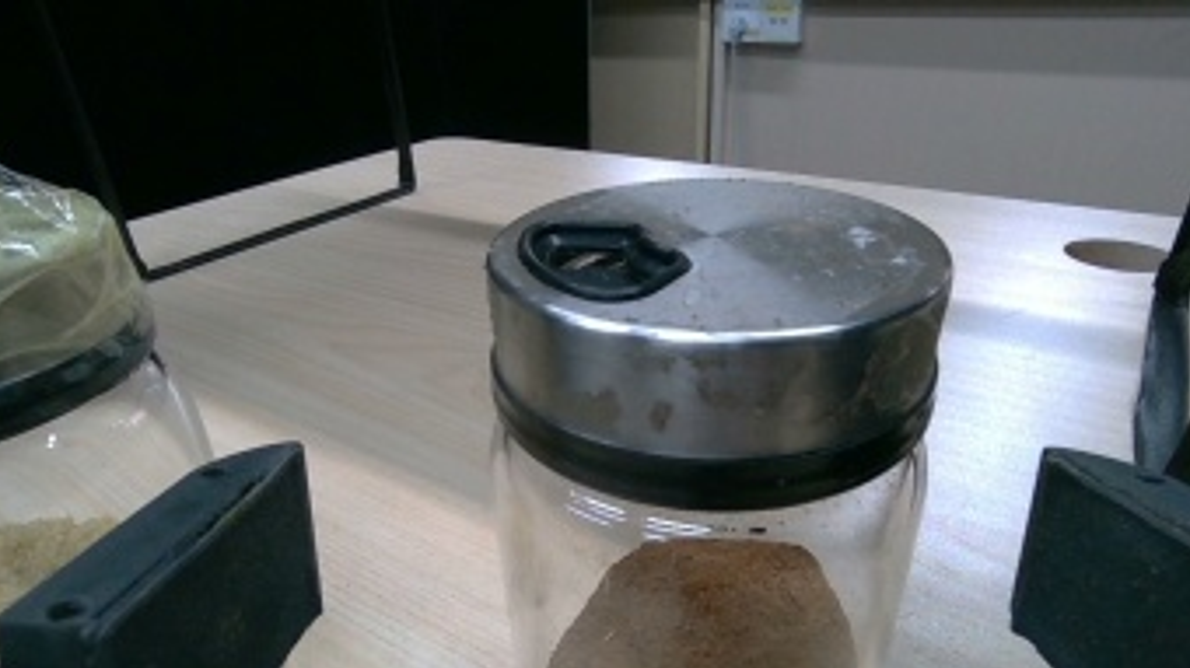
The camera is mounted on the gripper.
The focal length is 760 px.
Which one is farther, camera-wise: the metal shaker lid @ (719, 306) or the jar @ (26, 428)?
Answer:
the jar
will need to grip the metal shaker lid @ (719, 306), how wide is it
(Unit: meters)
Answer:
0.048 meters
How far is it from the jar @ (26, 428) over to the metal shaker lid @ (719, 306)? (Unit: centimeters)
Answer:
9.3 centimeters
